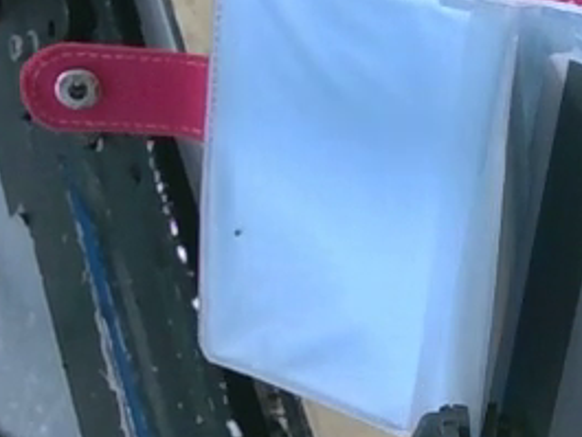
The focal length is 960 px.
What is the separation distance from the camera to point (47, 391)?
1.370 ft

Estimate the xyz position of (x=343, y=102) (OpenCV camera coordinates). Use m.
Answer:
(0.008, -0.017, 0.144)

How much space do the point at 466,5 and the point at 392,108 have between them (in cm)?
1.9

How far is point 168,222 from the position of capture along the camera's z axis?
321 mm

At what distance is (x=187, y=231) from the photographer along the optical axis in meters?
0.316

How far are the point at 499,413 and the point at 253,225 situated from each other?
0.170 ft

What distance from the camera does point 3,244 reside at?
17.65 inches

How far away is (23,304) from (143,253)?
11.7 cm

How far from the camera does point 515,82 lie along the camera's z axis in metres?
0.132

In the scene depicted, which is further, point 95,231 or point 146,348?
point 95,231

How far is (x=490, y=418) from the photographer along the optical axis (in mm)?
131

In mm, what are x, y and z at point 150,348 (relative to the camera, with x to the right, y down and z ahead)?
(-45, 44, 337)

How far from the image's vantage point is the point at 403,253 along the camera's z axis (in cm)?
14.6

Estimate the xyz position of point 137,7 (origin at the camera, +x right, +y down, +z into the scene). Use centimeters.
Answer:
(-4.8, -6.9, 33.0)

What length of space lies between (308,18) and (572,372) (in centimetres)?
6.6

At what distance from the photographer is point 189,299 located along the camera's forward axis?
1.024 ft

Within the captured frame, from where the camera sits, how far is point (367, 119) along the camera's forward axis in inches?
5.61

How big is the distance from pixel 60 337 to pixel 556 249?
0.964 ft

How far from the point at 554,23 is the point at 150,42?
0.692 ft
